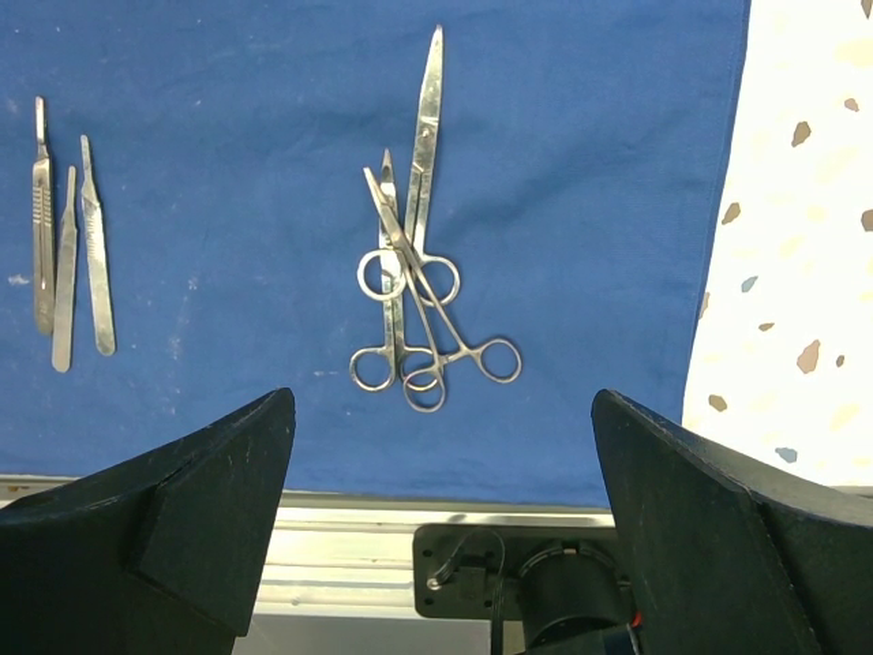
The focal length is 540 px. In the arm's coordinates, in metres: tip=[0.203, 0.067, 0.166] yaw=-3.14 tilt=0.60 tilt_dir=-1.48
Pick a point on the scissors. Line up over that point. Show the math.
Scissors: pixel (431, 88)
Going straight down, the gripper lands at: (461, 291)
Error right in the picture ≈ -0.015 m
Error up in the picture ≈ 0.102 m
Picture right, in the arm's axes = (cos(yaw), sin(yaw)) = (cos(-3.14), sin(-3.14)) = (-1.000, -0.002)
Picture up, in the arm's axes = (-sin(yaw), cos(yaw)) = (0.002, -1.000)
Move = error right × picture right + error up × picture up = -0.015 × (-1.000, -0.002) + 0.102 × (0.002, -1.000) = (0.015, -0.102) m
Goal = tip + move = (0.203, 0.067) + (0.015, -0.102) = (0.218, -0.035) m
Length of the move = √(0.015² + (-0.102)²) = 0.103 m
Lined up before the move (within 0.02 m)? 0.103 ≥ 0.02, so no
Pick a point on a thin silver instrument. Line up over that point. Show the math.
Thin silver instrument: pixel (98, 276)
Going straight down, the gripper lands at: (461, 291)
Error right in the picture ≈ -0.206 m
Error up in the picture ≈ 0.007 m
Picture right, in the arm's axes = (cos(yaw), sin(yaw)) = (cos(-3.14), sin(-3.14)) = (-1.000, -0.002)
Picture up, in the arm's axes = (-sin(yaw), cos(yaw)) = (0.002, -1.000)
Move = error right × picture right + error up × picture up = -0.206 × (-1.000, -0.002) + 0.007 × (0.002, -1.000) = (0.206, -0.007) m
Goal = tip + move = (0.203, 0.067) + (0.206, -0.007) = (0.409, 0.060) m
Length of the move = √(0.206² + (-0.007)²) = 0.206 m
Lined up before the move (within 0.02 m)? 0.206 ≥ 0.02, so no
